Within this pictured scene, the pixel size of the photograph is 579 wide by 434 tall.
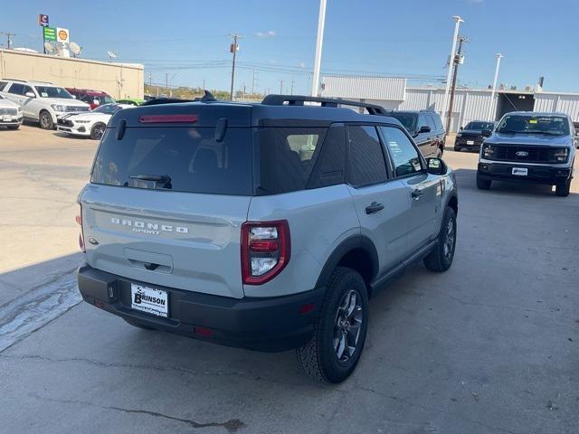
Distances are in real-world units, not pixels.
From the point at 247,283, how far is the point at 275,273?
6.5 inches

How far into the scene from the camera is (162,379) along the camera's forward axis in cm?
342

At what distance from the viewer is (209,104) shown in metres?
3.05

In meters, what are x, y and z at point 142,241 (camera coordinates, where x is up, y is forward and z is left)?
(-0.15, 3.01, 0.90)

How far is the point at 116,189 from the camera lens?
321 cm

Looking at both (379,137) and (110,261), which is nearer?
(110,261)

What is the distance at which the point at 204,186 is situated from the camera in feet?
9.44

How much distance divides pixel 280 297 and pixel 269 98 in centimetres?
138

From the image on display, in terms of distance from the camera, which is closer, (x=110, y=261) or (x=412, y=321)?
(x=110, y=261)

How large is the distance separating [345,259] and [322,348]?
0.63 metres

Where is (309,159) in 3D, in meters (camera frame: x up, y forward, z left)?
(0.37, 3.14, -0.13)

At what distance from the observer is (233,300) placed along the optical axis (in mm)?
2773

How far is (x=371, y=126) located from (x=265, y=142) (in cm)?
146

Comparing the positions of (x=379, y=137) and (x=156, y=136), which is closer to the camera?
(x=156, y=136)

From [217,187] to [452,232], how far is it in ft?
13.0

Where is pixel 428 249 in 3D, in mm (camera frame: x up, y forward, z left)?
(-329, 5027, -1421)

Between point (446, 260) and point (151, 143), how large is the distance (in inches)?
153

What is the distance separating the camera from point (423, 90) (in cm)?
5412

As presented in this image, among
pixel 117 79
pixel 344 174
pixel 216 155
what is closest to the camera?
pixel 216 155

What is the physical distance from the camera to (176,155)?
3.03 m

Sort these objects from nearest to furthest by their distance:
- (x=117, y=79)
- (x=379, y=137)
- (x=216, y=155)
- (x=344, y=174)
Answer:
(x=216, y=155) < (x=344, y=174) < (x=379, y=137) < (x=117, y=79)

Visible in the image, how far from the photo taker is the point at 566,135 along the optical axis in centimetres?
1154

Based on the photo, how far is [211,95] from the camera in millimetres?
3717
